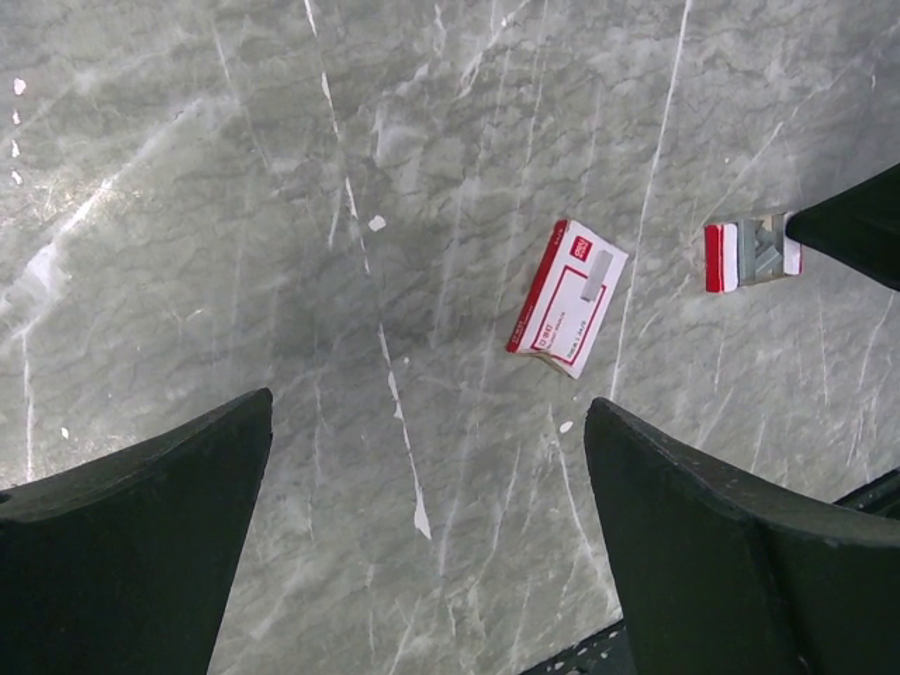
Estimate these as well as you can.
forward gap from the fingertips along the approach axis to the pink-and-white flat box at (566, 298) (metres) ... 0.101
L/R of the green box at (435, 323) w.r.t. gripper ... green box not visible
